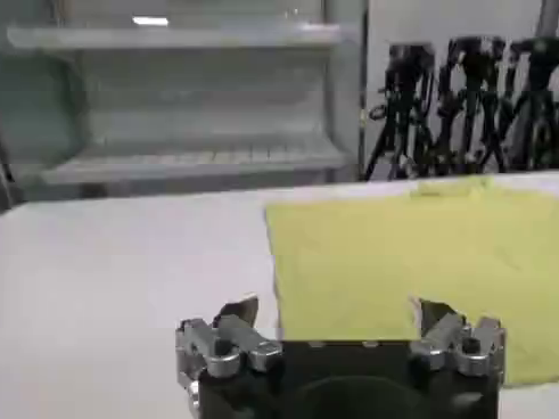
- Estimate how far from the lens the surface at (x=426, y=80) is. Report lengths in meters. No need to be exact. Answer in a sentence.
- The camera sees the surface at (x=426, y=80) at a depth of 1.13 m.
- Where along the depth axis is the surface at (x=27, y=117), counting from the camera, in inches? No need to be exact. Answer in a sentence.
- From the viewpoint of this photo, the surface at (x=27, y=117) is 44 in away.
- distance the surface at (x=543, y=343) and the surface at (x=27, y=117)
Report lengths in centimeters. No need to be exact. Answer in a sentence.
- In the real scene, the surface at (x=543, y=343) and the surface at (x=27, y=117) are separated by 130 cm, point to point.
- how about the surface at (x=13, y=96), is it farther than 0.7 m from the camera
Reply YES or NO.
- YES
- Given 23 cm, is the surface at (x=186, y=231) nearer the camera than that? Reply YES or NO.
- NO
